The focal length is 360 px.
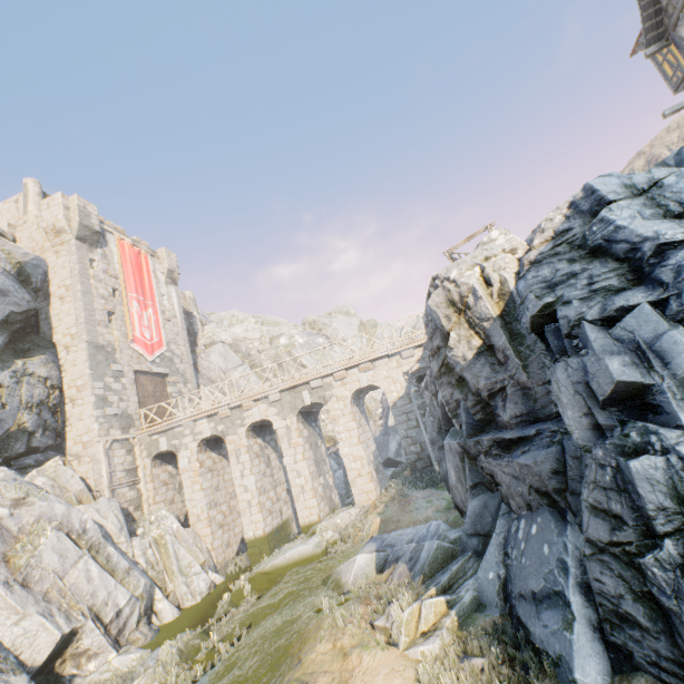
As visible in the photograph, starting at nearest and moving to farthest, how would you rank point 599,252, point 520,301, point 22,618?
point 599,252
point 520,301
point 22,618

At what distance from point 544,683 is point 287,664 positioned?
4.86 m

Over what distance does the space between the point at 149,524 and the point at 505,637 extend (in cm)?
1757

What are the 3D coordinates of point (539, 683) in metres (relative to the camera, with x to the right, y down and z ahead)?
(2.73, 4.71, 4.92)

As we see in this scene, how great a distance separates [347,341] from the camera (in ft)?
130

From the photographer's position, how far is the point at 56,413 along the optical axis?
1825cm

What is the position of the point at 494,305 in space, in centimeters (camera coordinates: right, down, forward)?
(354, -84, 827)

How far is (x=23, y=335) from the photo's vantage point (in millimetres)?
18779

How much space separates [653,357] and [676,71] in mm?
18990

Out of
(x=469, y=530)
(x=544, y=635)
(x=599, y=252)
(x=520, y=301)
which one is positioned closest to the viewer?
(x=544, y=635)

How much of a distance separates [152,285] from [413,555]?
2523 centimetres

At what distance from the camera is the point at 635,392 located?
5.10 meters

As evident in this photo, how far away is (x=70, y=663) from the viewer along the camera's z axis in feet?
37.2

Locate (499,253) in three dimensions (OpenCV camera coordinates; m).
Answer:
(3.80, -2.13, 8.56)

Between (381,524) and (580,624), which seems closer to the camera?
(580,624)

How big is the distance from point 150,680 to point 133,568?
22.1 ft

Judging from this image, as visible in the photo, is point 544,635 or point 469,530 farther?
point 469,530

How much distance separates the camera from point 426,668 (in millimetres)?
5896

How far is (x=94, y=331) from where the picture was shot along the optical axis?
20175mm

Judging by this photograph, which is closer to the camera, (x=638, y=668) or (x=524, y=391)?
(x=638, y=668)

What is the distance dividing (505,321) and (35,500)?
57.3 ft

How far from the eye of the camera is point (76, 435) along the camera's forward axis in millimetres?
18595

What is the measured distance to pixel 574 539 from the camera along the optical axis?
19.7 ft
